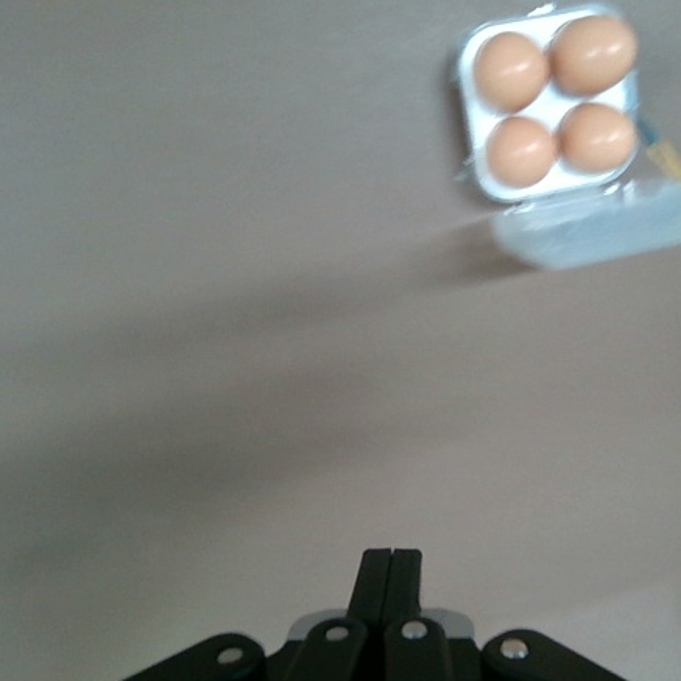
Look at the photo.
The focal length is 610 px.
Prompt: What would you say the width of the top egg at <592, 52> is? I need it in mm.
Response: about 45mm

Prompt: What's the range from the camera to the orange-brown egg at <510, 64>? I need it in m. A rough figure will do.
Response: about 0.33m

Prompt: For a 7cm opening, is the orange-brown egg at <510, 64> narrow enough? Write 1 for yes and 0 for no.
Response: 1

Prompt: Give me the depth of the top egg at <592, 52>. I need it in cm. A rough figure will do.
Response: about 33cm

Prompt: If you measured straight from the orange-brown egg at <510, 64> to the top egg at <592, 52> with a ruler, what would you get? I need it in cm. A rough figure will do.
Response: about 5cm

